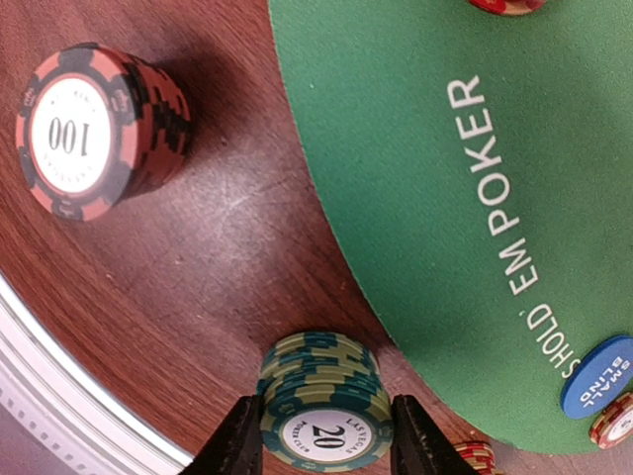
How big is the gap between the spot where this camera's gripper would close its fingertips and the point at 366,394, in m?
0.021

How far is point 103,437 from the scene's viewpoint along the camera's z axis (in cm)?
14.0

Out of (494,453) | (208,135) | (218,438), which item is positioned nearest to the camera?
(218,438)

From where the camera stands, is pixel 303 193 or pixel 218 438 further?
pixel 303 193

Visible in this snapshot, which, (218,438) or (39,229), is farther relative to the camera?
(39,229)

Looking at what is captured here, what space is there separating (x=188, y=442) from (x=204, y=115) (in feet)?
0.483

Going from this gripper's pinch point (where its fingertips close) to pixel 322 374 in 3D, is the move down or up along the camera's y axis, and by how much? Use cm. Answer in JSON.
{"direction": "up", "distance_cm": 1.8}

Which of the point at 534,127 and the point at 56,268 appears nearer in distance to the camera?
the point at 534,127

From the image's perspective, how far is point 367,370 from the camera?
0.092m

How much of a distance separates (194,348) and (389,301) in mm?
72

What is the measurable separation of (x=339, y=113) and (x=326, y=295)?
5.4 cm

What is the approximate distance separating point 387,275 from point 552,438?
0.143 metres

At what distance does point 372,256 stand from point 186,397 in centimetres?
9.8

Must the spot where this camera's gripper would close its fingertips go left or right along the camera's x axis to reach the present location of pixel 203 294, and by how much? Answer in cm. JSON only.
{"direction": "left", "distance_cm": 4.1}

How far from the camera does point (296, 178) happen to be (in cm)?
9.3

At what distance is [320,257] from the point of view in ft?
0.327

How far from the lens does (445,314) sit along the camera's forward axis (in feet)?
0.334

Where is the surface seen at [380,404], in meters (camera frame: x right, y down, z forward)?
(0.016, 0.045, 0.080)

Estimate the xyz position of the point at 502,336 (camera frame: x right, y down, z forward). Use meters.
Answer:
(0.065, 0.036, 0.104)

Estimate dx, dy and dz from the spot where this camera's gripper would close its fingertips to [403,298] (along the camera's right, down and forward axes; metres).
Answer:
(0.024, -0.035, 0.008)

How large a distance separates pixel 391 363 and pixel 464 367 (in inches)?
1.10

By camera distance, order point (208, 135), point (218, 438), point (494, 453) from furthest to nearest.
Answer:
1. point (494, 453)
2. point (208, 135)
3. point (218, 438)

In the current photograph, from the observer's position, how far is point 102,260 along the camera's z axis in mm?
104

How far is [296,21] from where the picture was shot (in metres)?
0.076

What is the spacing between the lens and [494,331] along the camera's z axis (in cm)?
10.4

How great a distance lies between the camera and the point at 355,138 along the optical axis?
0.086m

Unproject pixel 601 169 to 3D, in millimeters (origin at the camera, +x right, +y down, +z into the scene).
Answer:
(94, -22, 84)
